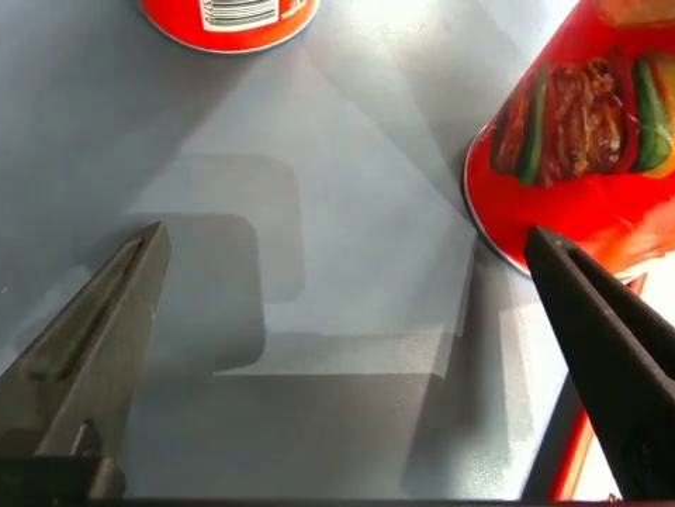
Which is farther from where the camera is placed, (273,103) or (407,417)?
(273,103)

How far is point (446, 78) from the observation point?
0.596ft

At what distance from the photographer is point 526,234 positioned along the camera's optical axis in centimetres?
14.0

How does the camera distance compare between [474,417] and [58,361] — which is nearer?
[58,361]

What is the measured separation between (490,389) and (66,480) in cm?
11.4

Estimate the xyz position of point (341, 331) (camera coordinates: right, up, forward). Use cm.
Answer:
(0.1, -2.4, 13.9)

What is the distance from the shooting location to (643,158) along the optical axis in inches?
3.98

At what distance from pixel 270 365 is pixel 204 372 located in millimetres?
19

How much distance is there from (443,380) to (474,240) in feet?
0.159

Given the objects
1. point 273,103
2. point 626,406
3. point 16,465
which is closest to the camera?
point 16,465

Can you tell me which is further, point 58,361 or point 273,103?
point 273,103

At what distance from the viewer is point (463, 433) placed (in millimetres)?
132

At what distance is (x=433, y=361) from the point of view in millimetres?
139

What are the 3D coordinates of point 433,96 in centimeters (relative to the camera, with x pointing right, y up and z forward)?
(3.7, 5.9, 17.7)

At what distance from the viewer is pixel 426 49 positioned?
0.610 feet

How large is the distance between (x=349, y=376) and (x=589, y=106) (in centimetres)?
9.1

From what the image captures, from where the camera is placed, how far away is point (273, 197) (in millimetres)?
154

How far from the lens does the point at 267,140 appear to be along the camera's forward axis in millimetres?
162

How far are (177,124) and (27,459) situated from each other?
0.124 metres

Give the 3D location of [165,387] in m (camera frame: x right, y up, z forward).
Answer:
(-0.049, -0.038, 0.128)

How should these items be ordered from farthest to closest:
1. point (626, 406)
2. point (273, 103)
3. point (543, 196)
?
point (273, 103)
point (543, 196)
point (626, 406)

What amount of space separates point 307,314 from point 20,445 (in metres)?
0.085

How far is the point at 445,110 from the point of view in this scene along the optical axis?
0.175 metres
